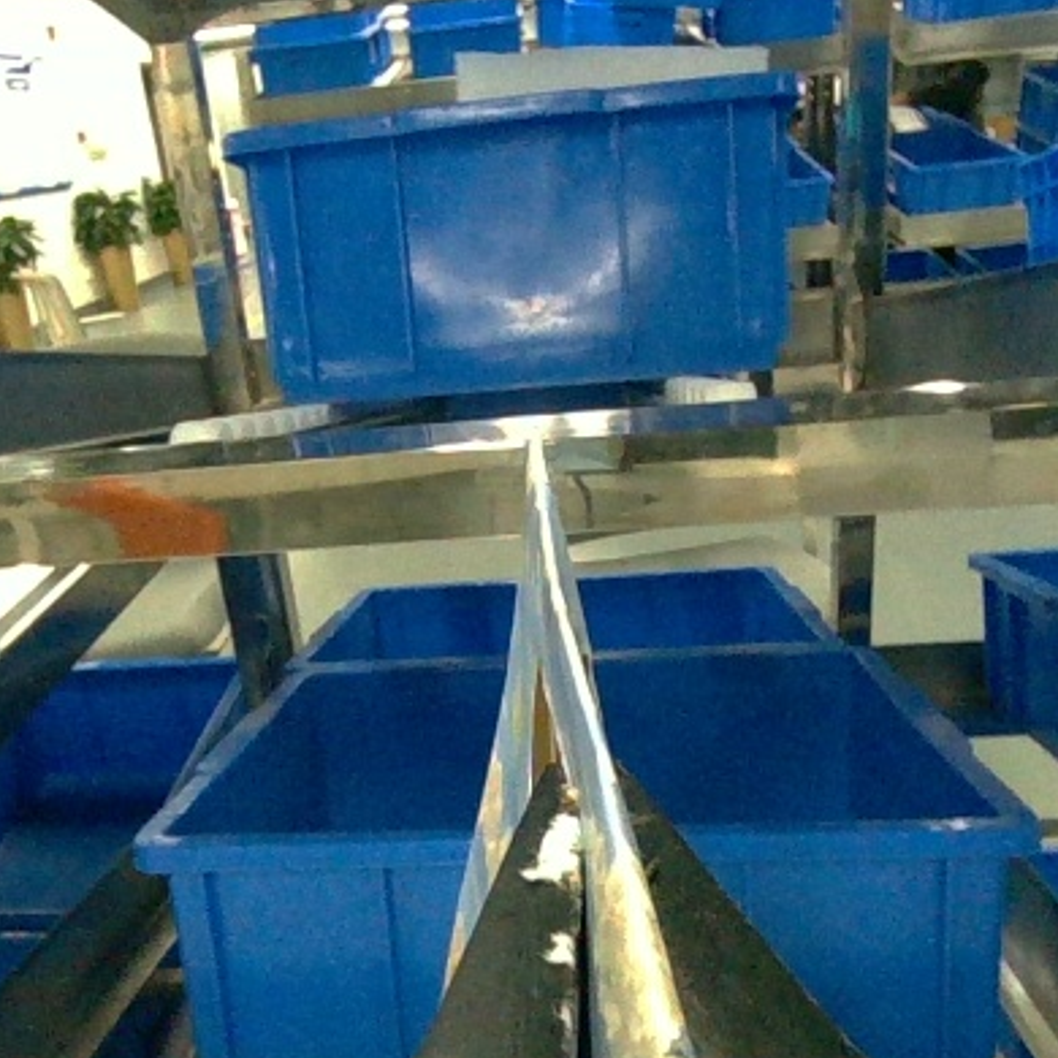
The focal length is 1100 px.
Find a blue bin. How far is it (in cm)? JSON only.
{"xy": [633, 248], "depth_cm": 66.6}
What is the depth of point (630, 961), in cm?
7.4
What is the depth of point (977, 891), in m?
0.55
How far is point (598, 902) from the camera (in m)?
0.08
